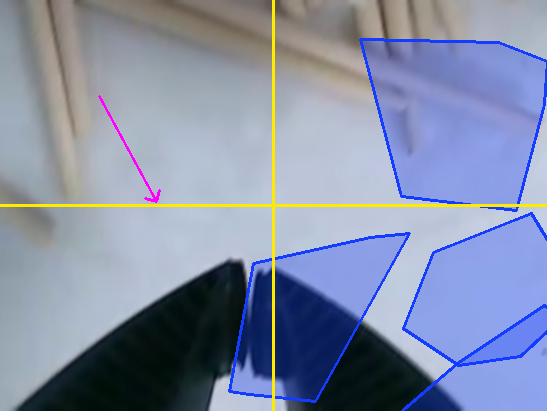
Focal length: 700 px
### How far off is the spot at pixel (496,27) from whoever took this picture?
That's 0.166 m.

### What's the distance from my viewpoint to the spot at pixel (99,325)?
I'd estimate 0.180 m.

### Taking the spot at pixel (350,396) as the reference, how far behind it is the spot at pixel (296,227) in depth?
I'd say 0.075 m.

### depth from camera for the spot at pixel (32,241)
Somewhere near 0.173 m.

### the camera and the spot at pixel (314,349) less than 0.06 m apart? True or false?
False

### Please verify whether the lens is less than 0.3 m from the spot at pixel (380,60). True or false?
True

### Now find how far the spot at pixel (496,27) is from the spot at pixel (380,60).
Somewhere around 0.030 m.

